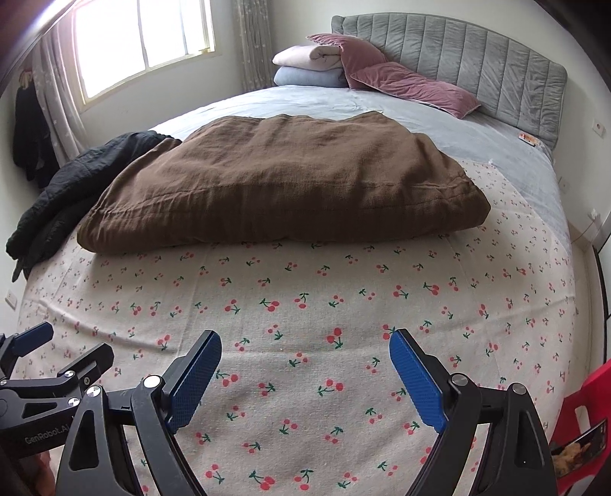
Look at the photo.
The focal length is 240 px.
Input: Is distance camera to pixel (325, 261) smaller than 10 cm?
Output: No.
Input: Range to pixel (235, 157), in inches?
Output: Its depth is about 11.9 in.
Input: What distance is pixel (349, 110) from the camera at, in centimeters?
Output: Depth: 68.5 cm.
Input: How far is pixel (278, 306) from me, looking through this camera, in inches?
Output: Maybe 8.1 in.
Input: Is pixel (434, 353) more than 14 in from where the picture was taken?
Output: No.
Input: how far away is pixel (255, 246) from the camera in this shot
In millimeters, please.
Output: The depth is 256 mm.
